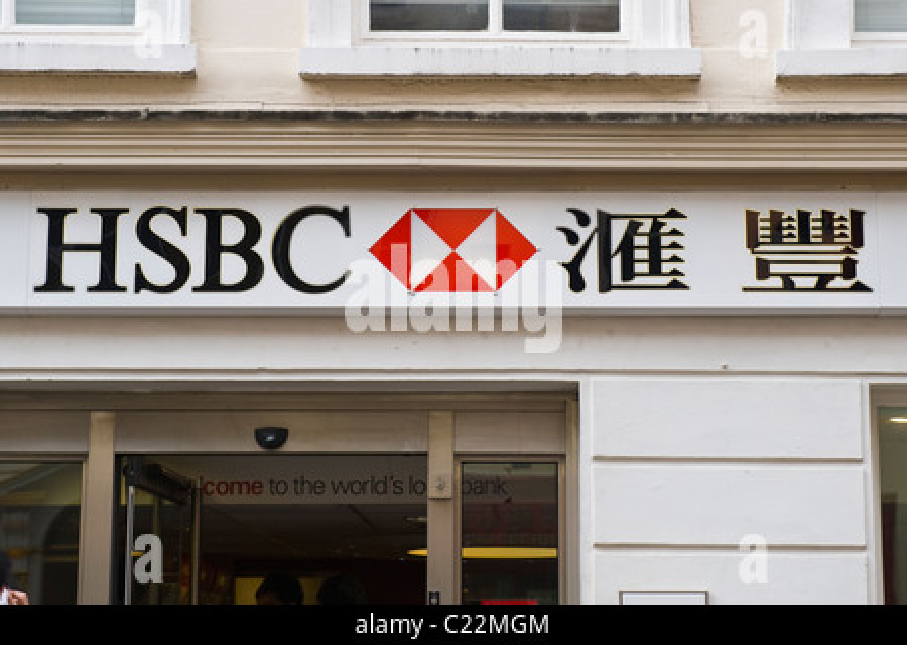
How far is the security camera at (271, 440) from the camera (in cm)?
953.1
